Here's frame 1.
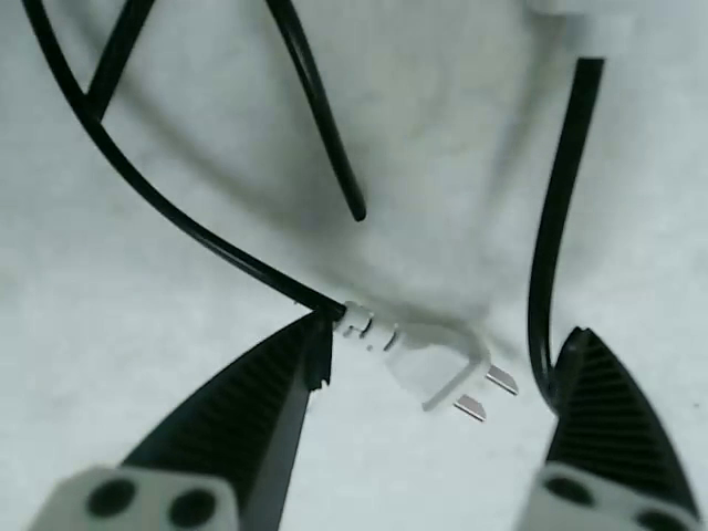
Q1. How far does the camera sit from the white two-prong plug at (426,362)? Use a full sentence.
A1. The depth of the white two-prong plug at (426,362) is 13.7 cm.

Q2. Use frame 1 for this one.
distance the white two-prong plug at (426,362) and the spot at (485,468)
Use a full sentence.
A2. From the white two-prong plug at (426,362) to the spot at (485,468) it is 5.9 cm.

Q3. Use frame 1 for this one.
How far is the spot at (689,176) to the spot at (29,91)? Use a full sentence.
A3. The real-world distance between the spot at (689,176) and the spot at (29,91) is approximately 15.7 cm.

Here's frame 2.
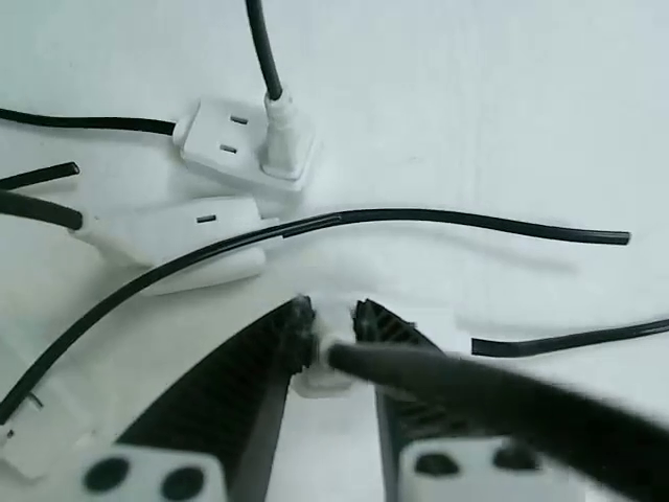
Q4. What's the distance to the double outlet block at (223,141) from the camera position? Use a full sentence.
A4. The range from the camera to the double outlet block at (223,141) is 17.9 cm.

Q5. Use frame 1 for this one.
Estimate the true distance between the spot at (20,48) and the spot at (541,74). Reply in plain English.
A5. Straight-line distance, the spot at (20,48) to the spot at (541,74): 11.3 cm.

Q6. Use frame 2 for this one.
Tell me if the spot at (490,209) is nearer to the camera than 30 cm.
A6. yes

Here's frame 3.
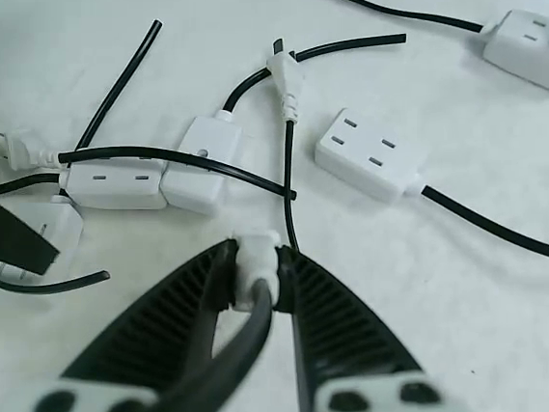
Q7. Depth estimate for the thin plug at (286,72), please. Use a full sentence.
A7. Seen from the camera, the thin plug at (286,72) lies at a depth of 24.5 cm.

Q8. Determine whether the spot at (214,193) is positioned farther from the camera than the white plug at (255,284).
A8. yes

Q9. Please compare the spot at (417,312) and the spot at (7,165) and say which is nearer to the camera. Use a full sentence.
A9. Looking at the spot at (417,312) and the spot at (7,165), what sits nearer the lens is the spot at (417,312).

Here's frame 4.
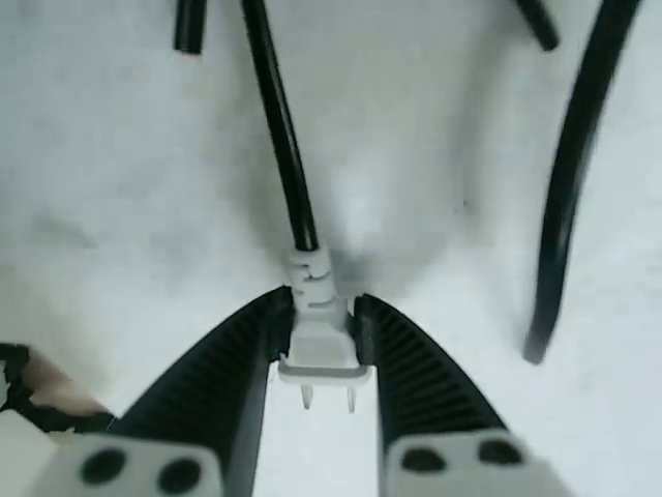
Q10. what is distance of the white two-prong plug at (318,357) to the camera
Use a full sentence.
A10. The camera sees the white two-prong plug at (318,357) at a depth of 12.0 cm.

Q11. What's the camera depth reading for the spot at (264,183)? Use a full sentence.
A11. The spot at (264,183) lies at roughly 11.4 cm from the camera.

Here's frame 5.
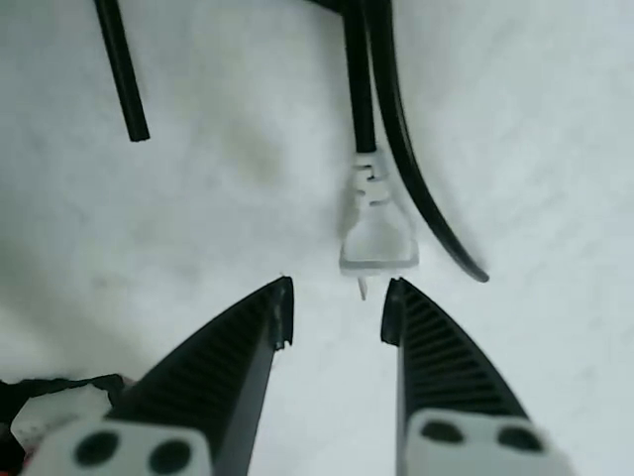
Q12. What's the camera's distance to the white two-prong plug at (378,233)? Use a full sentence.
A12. Seen from the camera, the white two-prong plug at (378,233) lies at a depth of 14.2 cm.

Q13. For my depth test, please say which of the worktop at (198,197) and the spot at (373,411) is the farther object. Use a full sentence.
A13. Comparing how far the worktop at (198,197) and the spot at (373,411) are from the camera, the farther is the spot at (373,411).

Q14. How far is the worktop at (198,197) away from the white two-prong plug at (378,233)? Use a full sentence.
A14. Taking depth into account, the worktop at (198,197) and the white two-prong plug at (378,233) are 5.9 cm apart.

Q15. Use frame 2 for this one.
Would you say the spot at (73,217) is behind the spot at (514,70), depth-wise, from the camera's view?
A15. no

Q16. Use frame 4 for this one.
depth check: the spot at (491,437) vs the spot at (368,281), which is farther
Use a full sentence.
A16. Looking at the spot at (491,437) and the spot at (368,281), the one further back is the spot at (368,281).

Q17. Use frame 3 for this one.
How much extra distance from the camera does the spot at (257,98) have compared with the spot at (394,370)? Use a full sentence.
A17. How much farther the spot at (257,98) is than the spot at (394,370) from the camera: 17.5 cm.

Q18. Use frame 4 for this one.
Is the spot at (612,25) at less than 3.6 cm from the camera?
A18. no

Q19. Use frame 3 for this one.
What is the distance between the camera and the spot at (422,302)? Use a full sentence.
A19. Relative to the camera, the spot at (422,302) sits at a depth of 20.4 cm.

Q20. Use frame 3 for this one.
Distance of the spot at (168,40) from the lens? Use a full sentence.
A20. The spot at (168,40) appears at a camera distance of 28.6 cm.

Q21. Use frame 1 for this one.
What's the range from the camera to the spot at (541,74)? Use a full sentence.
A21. Looking through the camera, the spot at (541,74) is about 11.3 cm away.

